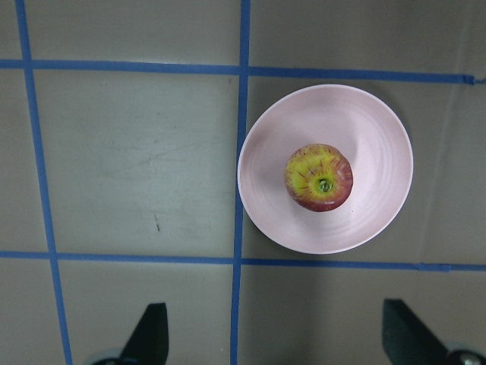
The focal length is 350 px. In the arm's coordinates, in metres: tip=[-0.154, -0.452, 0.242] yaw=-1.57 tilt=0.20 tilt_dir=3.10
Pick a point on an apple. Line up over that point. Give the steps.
Apple: pixel (317, 174)
Where the gripper would land: (257, 163)
Error right in the picture ≈ 0.059 m
Error up in the picture ≈ 0.005 m (as if seen from straight overhead; perspective puts the point's pixel below the landing spot)
Picture right, in the arm's axes = (cos(yaw), sin(yaw)) = (cos(-1.57), sin(-1.57)) = (0.001, -1.000)
Picture up, in the arm's axes = (-sin(yaw), cos(yaw)) = (1.000, 0.001)
Move = error right × picture right + error up × picture up = 0.059 × (0.001, -1.000) + 0.005 × (1.000, 0.001) = (0.005, -0.059) m
Goal = tip + move = (-0.154, -0.452) + (0.005, -0.059) = (-0.149, -0.511) m
Length of the move = √(0.005² + (-0.059)²) = 0.059 m
Already lined up (within 0.02 m)? 0.059 ≥ 0.02, so no
